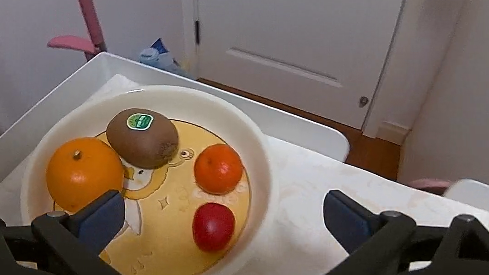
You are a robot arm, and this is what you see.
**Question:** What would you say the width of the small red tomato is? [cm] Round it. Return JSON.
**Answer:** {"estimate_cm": 3}

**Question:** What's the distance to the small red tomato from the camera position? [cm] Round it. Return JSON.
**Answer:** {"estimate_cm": 22}

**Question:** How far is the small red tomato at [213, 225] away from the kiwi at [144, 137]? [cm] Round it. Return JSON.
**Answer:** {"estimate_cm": 9}

